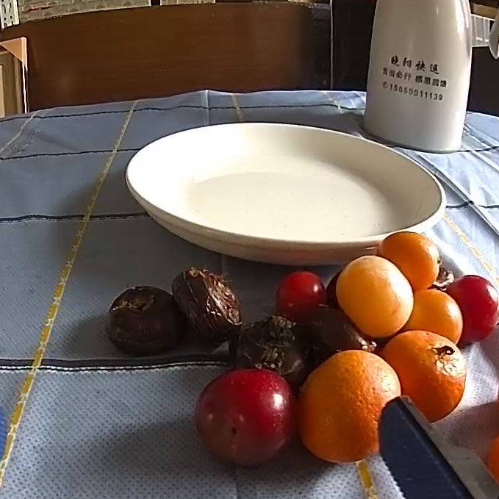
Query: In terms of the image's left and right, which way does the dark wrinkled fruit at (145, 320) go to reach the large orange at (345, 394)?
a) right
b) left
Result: a) right
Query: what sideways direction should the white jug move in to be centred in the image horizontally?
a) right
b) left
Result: b) left
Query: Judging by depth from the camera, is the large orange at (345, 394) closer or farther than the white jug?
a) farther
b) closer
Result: b) closer
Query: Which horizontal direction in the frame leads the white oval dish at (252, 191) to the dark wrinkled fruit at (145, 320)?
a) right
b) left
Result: b) left
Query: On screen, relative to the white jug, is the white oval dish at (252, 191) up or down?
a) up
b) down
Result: b) down
